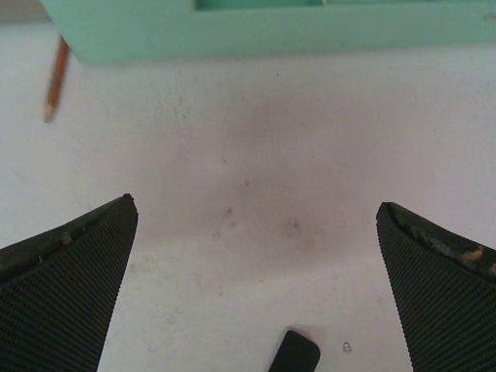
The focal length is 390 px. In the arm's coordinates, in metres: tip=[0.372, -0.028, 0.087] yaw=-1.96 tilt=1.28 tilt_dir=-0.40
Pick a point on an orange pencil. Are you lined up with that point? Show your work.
Orange pencil: pixel (57, 83)
Spot straight below the gripper: (248, 250)
Error right in the picture ≈ -0.132 m
Error up in the picture ≈ 0.105 m
Picture right, in the arm's axes = (cos(yaw), sin(yaw)) = (cos(-1.96), sin(-1.96)) = (-0.379, -0.925)
Picture up, in the arm's axes = (-sin(yaw), cos(yaw)) = (0.925, -0.379)
Move = error right · picture right + error up · picture up = -0.132 · (-0.379, -0.925) + 0.105 · (0.925, -0.379) = (0.147, 0.082) m
New position = tip + move = (0.372, -0.028) + (0.147, 0.082) = (0.519, 0.054) m
Length of the move = √(0.147² + 0.082²) = 0.168 m
Lined up (within 0.02 m)? 0.168 ≥ 0.02, so no
